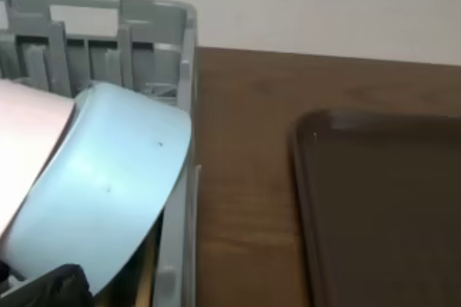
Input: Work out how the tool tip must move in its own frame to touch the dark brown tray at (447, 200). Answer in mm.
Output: right: 127, down: 156, forward: 255
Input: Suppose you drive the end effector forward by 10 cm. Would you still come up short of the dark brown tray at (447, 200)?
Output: yes
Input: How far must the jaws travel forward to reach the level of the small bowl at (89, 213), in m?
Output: 0.086
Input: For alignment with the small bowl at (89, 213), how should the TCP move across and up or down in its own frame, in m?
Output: left: 0.086, down: 0.044
